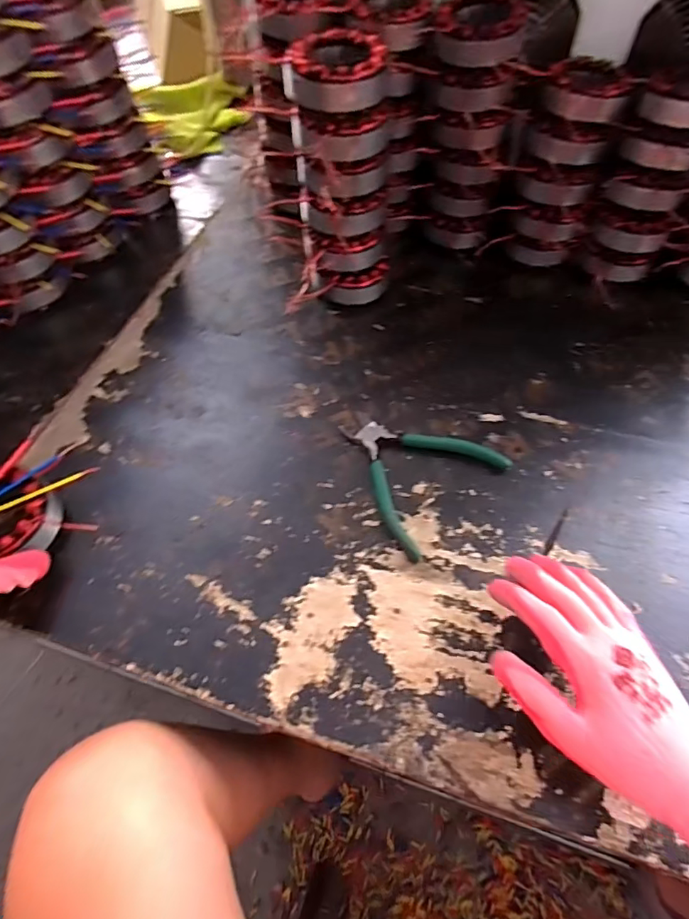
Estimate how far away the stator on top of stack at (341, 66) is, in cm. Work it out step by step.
Opposite edges: (282, 72), (386, 72)
Real size across the line of sight ~ 8.8 cm
Apparent size = 386 - 282 = 104 px
Focal length ~ 510 px
Distance from the camera = focal length * real size / apparent size = 510 * 8.8 / 104 = 43.2 cm
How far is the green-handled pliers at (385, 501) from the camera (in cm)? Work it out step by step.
Opposite edges: (341, 429), (511, 466)
Real size across the line of sight ~ 16.0 cm
Apparent size = sqrt((511 - 341)**2 + (466 - 429)**2) = 174 px
Distance from the camera = focal length * real size / apparent size = 510 * 16.0 / 174 = 46.9 cm
